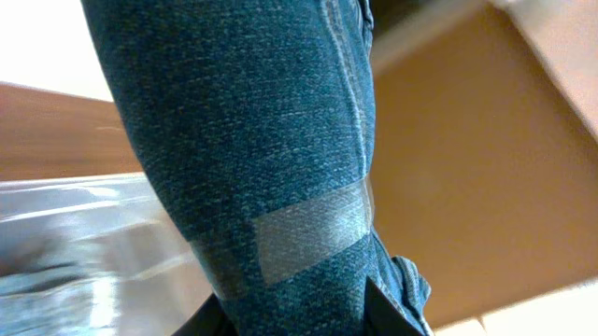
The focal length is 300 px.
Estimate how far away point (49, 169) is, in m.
0.361
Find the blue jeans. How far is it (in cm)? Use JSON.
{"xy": [239, 75], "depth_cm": 5.9}
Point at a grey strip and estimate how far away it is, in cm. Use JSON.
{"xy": [304, 232], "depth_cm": 6.4}
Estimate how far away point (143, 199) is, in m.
0.454
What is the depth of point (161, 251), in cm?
43.6
